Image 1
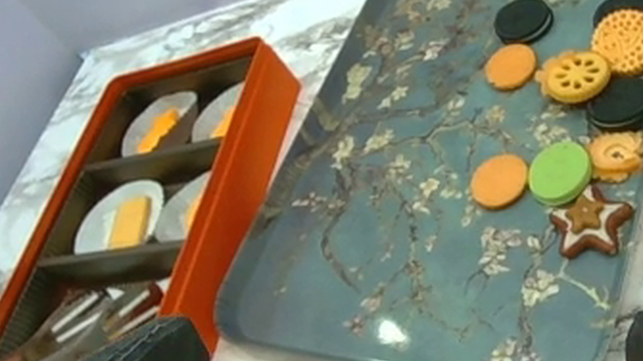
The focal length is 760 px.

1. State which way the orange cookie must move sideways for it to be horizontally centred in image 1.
left
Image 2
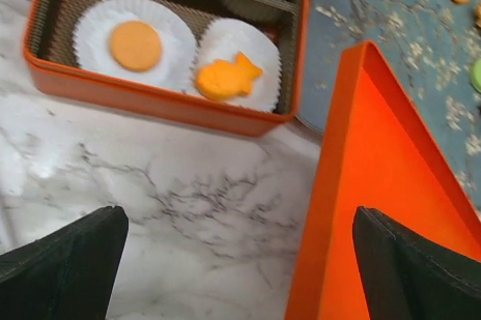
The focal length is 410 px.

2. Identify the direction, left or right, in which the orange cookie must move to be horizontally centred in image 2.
right
